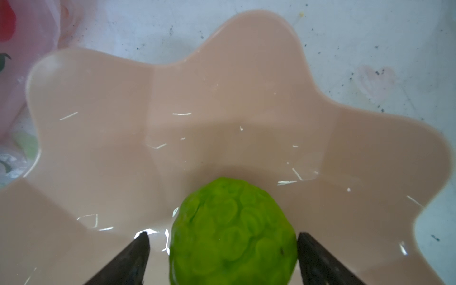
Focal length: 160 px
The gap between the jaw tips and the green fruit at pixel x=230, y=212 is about 0.024 metres.
